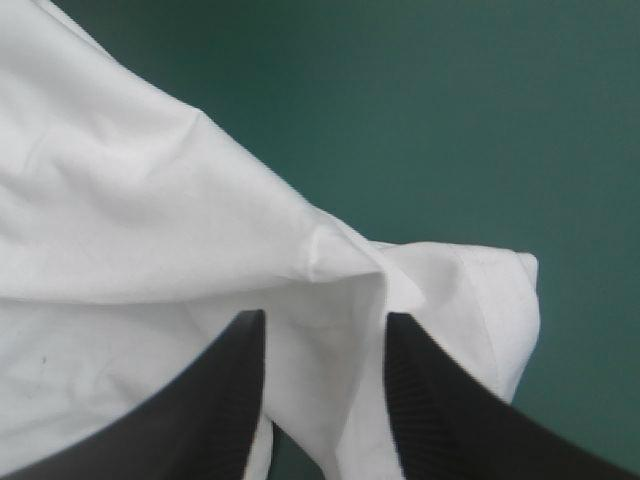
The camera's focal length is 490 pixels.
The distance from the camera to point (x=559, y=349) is 19.0 centimeters.
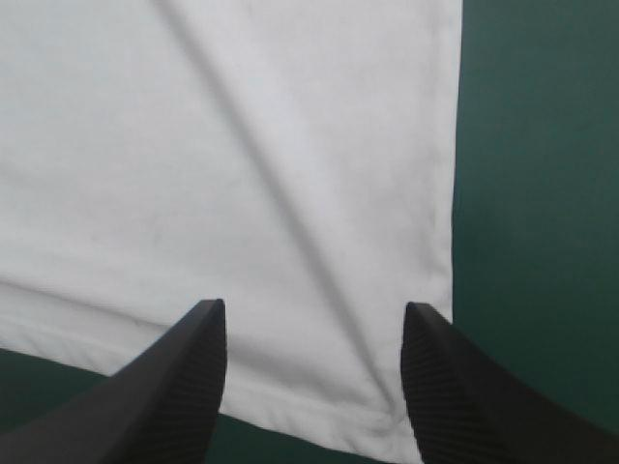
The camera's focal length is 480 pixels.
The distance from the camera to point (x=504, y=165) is 21.0 centimeters.
